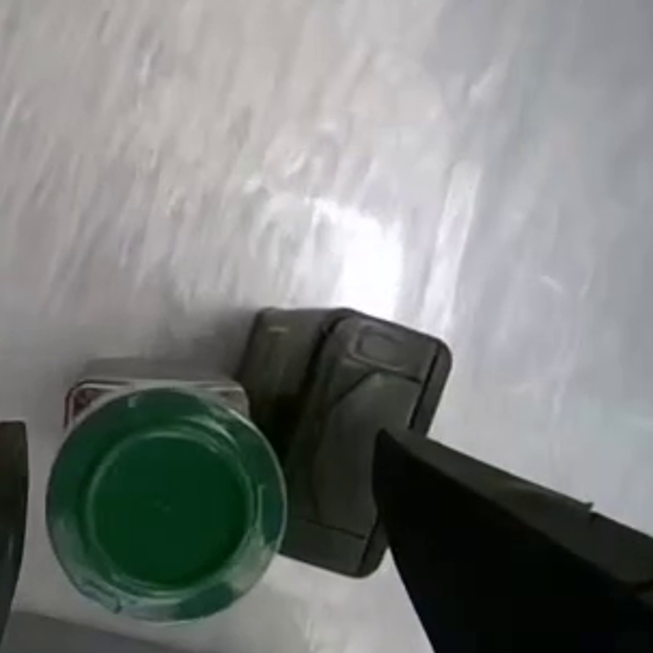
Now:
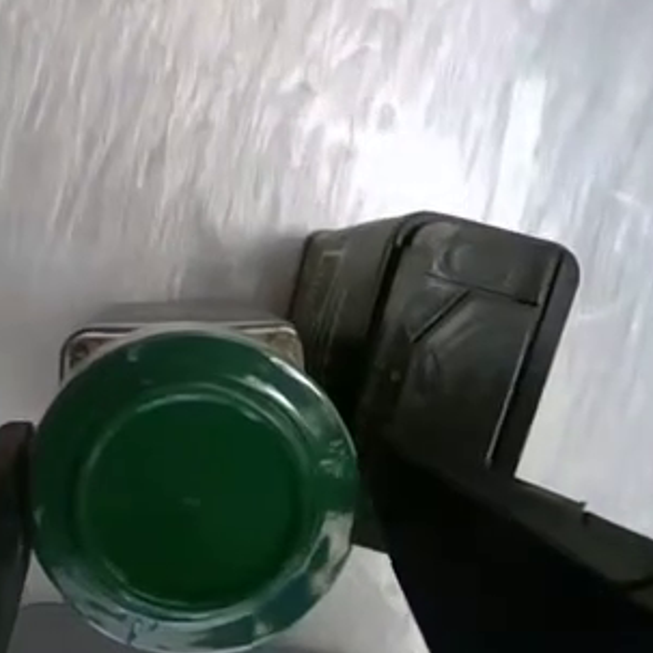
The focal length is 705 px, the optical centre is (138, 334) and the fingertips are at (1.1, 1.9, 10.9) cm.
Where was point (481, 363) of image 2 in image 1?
[380, 420]
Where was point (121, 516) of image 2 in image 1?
[116, 518]
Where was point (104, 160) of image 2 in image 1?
[94, 237]
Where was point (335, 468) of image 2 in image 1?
[269, 491]
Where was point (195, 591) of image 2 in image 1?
[165, 575]
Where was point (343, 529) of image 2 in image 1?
[271, 540]
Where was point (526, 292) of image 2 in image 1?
[413, 372]
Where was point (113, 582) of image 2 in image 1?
[107, 567]
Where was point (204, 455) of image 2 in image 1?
[181, 479]
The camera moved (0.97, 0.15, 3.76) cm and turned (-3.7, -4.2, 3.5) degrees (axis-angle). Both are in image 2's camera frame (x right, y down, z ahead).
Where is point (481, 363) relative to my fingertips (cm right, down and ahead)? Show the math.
In image 1: (380, 420)
Lens distortion: small
With the camera's turn undone = (380, 420) rotated by (3.7, 4.2, -3.5) degrees = (441, 359)
Disparity in x = 441 - 481 = -40 px
Pixels from centre = 441 - 138 = 303 px
Depth = (focal length · move right - pixels from centre · move ahead) / disparity = (705 · 0.97 - 303 · 3.76) / (-40) = (683.85 - 1139.28) / (-40) = -455.43 / (-40) = 11.4 cm
Right of the camera = (x - centre x) · depth / focal length = (481 - 138) · 11.4 / 705 = 5.5 cm
Down from the camera = (y - centre y) · depth / focal length = (363 - 334) · 11.4 / 705 = 0.5 cm
Offset = (right, down, depth) - fingertips = (5.5, 0.5, 11.4) - (1.1, 1.9, 10.9) = (4.4, -1.4, 0.5) cm
Between the fingers? maybe
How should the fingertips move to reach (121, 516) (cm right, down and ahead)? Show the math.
In image 1: (116, 518)
Lens distortion: small
With the camera's turn undone = (116, 518) rotated by (3.7, 4.2, -3.5) degrees = (177, 470)
Disparity in x = 177 - 121 = 56 px
Pixels from centre = 177 - 138 = 39 px
Depth = (focal length · move right - pixels from centre · move ahead) / disparity = (705 · 0.97 - 39 · 3.76) / 56 = (683.85 - 146.64) / 56 = 537.21 / 56 = 9.6 cm
Right of the camera = (x - centre x) · depth / focal length = (121 - 138) · 9.6 / 705 = -0.2 cm
Down from the camera = (y - centre y) · depth / focal length = (516 - 334) · 9.6 / 705 = 2.5 cm
Offset = (right, down, depth) - fingertips = (-0.2, 2.5, 9.6) - (1.1, 1.9, 10.9) = (-1.3, 0.6, -1.3) cm
Between the fingers? yes
